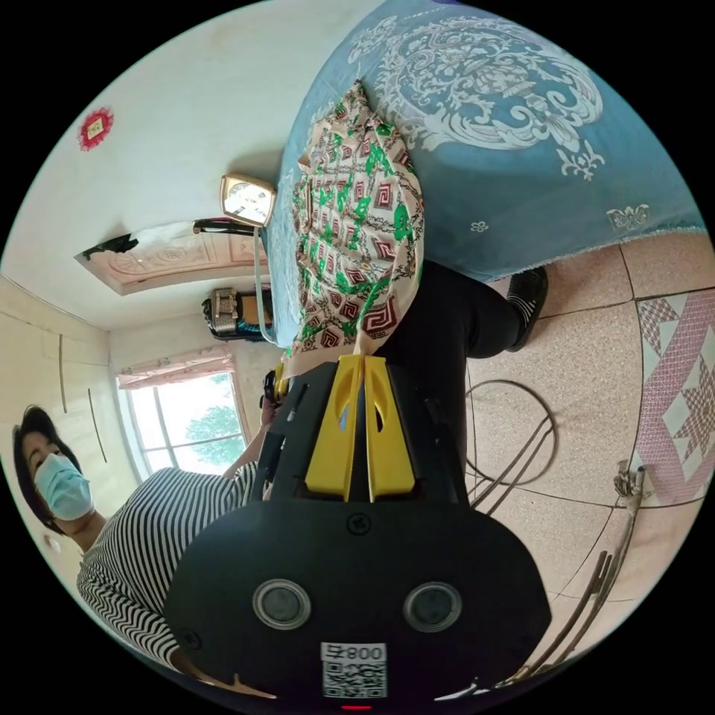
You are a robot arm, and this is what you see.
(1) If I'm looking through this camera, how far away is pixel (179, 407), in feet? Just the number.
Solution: 10.1
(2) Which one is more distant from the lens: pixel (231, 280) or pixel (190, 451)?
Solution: pixel (190, 451)
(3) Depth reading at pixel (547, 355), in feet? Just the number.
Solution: 1.8
